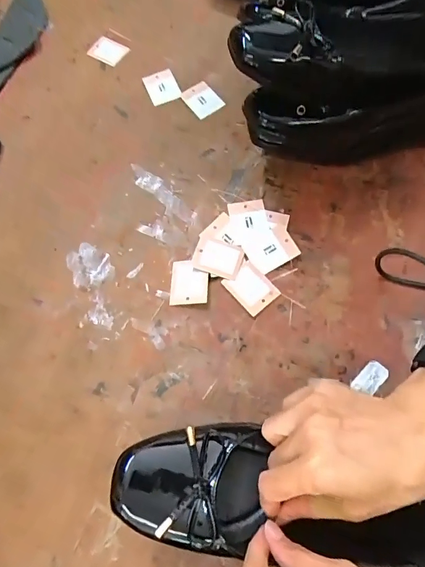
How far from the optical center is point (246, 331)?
0.39 meters

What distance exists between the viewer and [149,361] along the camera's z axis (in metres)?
0.39

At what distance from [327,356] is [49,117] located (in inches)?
18.12

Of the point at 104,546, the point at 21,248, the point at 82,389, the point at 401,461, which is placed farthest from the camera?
the point at 21,248

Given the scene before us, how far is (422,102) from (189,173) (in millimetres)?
251

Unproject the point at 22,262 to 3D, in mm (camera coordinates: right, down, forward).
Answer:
(-210, -24, 440)

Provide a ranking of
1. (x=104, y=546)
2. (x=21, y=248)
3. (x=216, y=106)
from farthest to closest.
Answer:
(x=216, y=106), (x=21, y=248), (x=104, y=546)

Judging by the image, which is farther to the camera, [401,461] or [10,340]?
[10,340]

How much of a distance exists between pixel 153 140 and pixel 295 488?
41.8 cm

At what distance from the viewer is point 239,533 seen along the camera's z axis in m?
0.28

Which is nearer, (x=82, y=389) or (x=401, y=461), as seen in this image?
(x=401, y=461)

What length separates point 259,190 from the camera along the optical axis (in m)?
0.46

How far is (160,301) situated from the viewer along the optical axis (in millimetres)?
411

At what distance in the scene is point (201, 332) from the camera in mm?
396

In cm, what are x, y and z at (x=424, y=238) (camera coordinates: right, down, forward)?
(22.1, -4.7, 41.4)

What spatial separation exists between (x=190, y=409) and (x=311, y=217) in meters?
0.24

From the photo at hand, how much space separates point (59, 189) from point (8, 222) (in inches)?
2.71

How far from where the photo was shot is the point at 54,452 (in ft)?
1.18

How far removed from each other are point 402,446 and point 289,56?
11.69 inches

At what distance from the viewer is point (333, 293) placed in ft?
1.33

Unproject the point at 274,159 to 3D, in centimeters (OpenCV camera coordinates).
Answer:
(7.3, -14.6, 46.9)

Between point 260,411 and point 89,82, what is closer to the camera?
point 260,411

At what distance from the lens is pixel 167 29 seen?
0.60 metres
